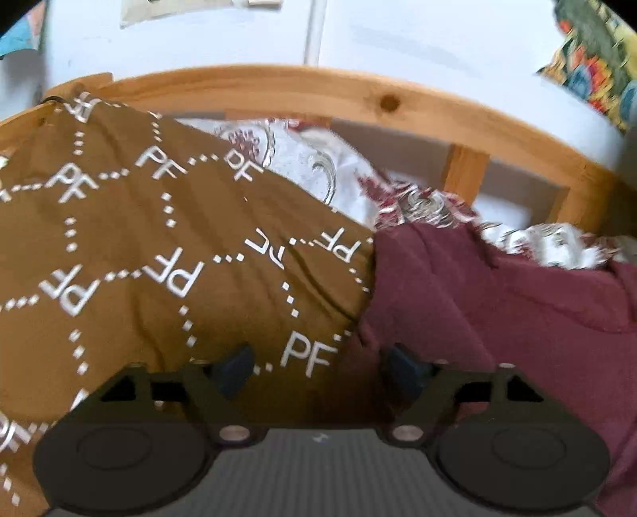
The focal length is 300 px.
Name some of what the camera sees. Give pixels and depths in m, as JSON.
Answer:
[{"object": "brown blanket", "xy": [131, 247], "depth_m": 0.166}, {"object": "wooden bed rail", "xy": [318, 90], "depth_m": 0.280}, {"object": "maroon garment", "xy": [497, 302], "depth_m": 0.215}]

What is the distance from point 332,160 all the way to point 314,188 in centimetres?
4.3

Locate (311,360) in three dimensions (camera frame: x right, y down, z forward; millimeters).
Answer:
(-6, 58, 198)

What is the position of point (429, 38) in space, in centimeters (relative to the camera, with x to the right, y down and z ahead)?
(13.9, -30.3, 27.2)

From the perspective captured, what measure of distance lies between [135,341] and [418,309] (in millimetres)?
177

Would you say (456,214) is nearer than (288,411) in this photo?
No

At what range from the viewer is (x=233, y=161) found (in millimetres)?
227

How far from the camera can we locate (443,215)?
1.019ft

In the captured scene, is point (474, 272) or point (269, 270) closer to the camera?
point (269, 270)

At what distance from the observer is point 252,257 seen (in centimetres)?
20.6

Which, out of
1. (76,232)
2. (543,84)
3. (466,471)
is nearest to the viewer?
(466,471)

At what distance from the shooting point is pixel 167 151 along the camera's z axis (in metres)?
0.19

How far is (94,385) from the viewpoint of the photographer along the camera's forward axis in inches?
4.86

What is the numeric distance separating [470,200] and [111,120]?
1.291 ft

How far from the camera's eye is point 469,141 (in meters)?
0.29

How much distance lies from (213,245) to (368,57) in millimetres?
307

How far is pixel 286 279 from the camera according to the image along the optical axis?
21.2 cm

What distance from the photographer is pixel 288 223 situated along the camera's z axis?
231mm
